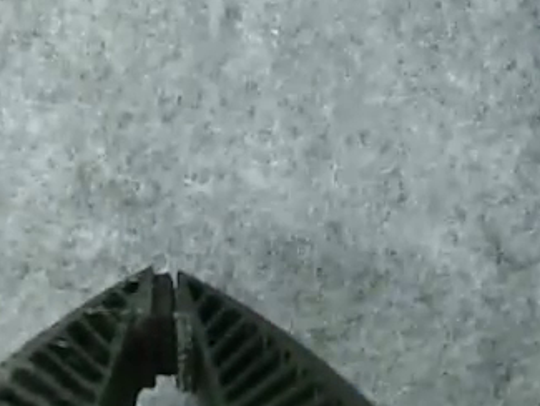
Depth of pixel (454, 338) from the viewer?
Answer: ~14.8 cm
Estimate the camera's range to pixel (374, 102).
Answer: ~14.9 cm
is pixel (293, 39) further away than 35 cm from cam
Reply YES or NO.
Answer: NO
Looking at this photo, what's the depth of pixel (502, 287)?
Answer: ~15.0 cm
